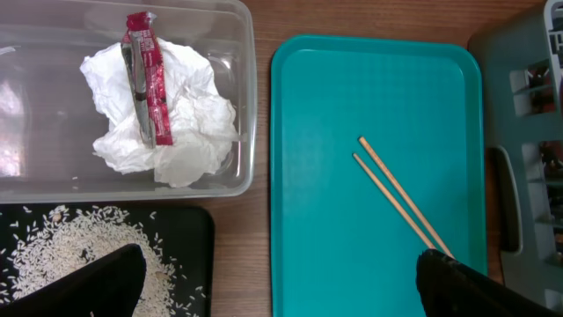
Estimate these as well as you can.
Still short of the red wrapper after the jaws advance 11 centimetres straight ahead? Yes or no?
Yes
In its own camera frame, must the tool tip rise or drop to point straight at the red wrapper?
Up
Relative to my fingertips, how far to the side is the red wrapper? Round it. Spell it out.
Twelve centimetres left
